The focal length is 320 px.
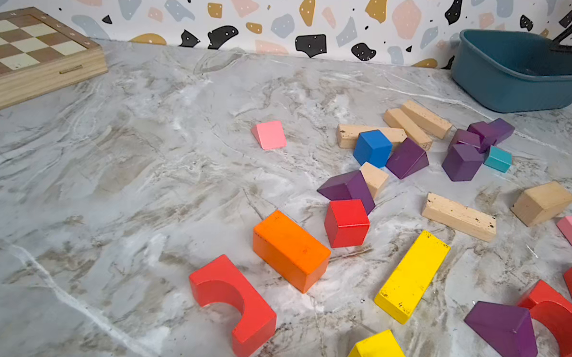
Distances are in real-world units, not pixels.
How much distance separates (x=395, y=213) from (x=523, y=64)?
1.765 ft

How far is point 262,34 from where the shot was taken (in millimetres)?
575

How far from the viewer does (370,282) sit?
25.3 cm

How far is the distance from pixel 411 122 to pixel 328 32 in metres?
0.254

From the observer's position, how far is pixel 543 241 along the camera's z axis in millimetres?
307

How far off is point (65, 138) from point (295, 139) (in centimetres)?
22.0

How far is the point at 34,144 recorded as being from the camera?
328 millimetres

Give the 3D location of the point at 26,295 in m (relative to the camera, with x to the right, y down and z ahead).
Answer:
(-0.166, 0.073, 0.227)

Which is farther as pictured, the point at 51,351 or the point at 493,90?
the point at 493,90

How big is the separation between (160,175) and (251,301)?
16.3 centimetres

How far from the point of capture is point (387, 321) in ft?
0.752

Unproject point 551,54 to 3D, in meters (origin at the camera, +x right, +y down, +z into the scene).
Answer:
(0.511, -0.224, 0.587)

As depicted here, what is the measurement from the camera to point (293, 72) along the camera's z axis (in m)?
0.491

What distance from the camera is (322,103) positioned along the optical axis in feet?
1.453

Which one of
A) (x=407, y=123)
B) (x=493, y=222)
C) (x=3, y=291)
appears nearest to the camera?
(x=3, y=291)

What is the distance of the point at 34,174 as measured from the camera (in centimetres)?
30.3

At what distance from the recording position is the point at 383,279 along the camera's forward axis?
256mm

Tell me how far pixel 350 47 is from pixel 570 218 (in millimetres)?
435

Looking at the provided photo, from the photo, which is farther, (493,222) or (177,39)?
(177,39)

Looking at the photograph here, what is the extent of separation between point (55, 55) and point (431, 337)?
44.9 cm

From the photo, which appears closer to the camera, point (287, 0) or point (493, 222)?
point (493, 222)

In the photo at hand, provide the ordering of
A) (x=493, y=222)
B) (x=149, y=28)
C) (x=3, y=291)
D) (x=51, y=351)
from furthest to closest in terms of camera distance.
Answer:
(x=149, y=28), (x=493, y=222), (x=3, y=291), (x=51, y=351)

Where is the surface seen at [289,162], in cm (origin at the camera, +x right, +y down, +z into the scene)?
(0.6, -1.4, 35.0)
